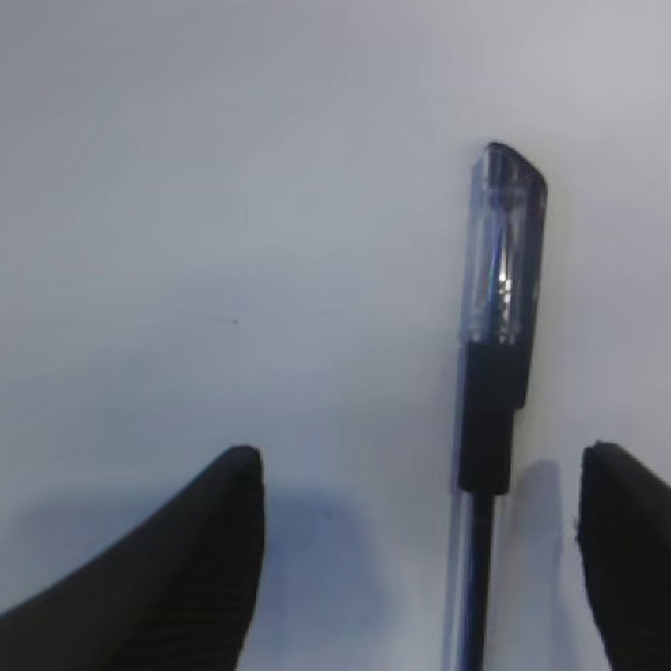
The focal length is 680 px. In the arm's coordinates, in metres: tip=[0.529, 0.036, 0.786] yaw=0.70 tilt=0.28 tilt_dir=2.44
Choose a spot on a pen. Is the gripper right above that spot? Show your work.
Pen: at (491, 420)
Spot straight below the gripper: (425, 460)
Gap right in the image: about 0.013 m
Gap up in the image: about 0.009 m
Image right, in the arm's axes = (cos(yaw), sin(yaw)) = (cos(0.70), sin(0.70)) = (0.765, 0.644)
Image up, in the arm's axes = (-sin(yaw), cos(yaw)) = (-0.644, 0.765)
Move = gap right * image right + gap up * image up = 0.013 * (0.765, 0.644) + 0.009 * (-0.644, 0.765) = (0.004, 0.015) m
Goal = tip + move = (0.529, 0.036) + (0.004, 0.015) = (0.533, 0.051) m
Distance to move = sqrt(0.004^2 + 0.015^2) = 0.016 m
Lined up (within 0.02 m)? 0.016 < 0.02, so yes
